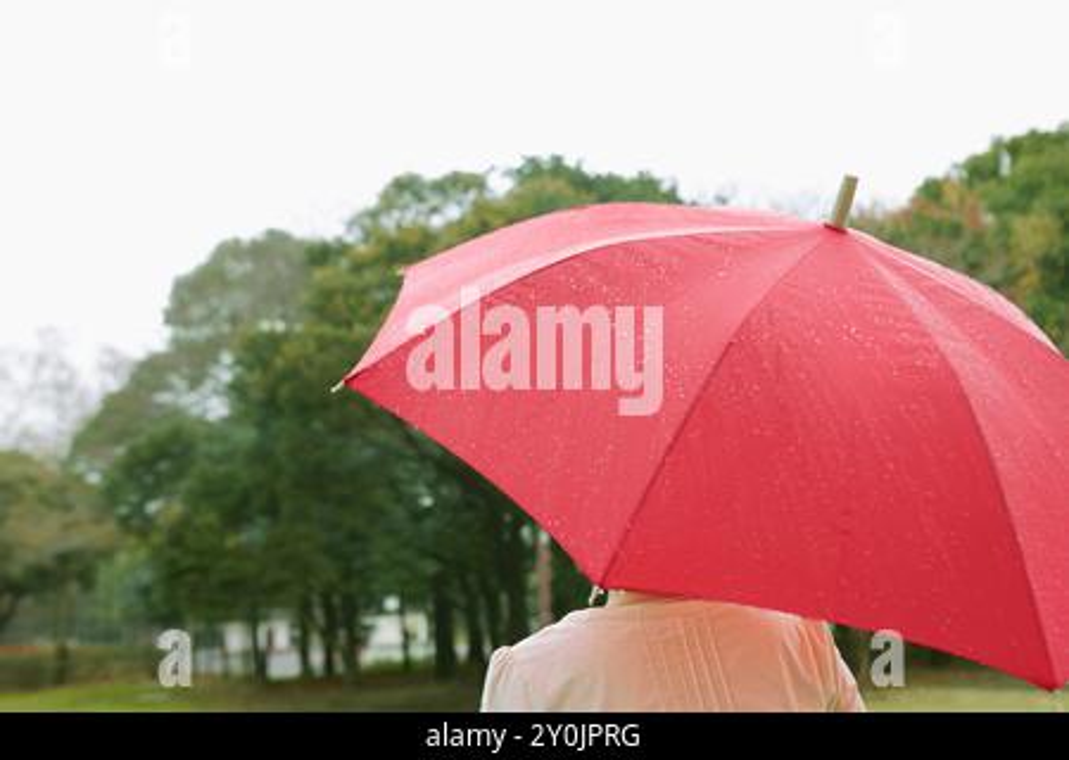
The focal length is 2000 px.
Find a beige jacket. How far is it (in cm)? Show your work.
Position in the image: (673, 663)
Edges: (492, 663), (844, 663)
Size in pixels = 844 - 492 = 352 px
Actual size ~ 35.2 cm
Depth = focal length * actual size / size in pixels = 2000 * 35.2 / 352 = 200.0 cm
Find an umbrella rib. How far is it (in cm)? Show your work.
Position in the image: (975, 423)
Edges: (861, 252), (1055, 675)
Size in pixels = sqrt((1055 - 861)**2 + (675 - 252)**2) = 465 px
Actual size ~ 52.1 cm
Depth = focal length * actual size / size in pixels = 2000 * 52.1 / 465 = 224.1 cm
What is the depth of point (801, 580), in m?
2.02
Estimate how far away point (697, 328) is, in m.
2.12
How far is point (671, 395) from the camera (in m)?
2.08
